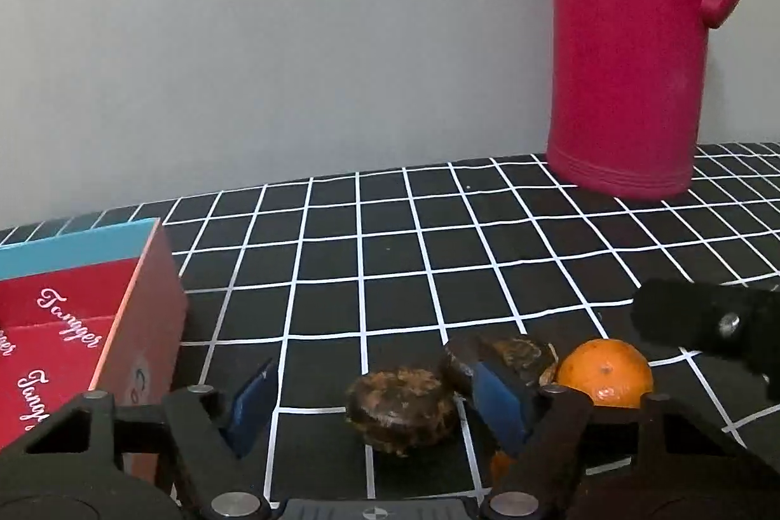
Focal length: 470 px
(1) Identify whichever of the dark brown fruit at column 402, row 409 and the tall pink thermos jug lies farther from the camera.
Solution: The tall pink thermos jug is farther.
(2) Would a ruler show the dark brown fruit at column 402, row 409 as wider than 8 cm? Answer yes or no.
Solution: No.
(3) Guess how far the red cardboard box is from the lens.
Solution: It's 23.9 cm away.
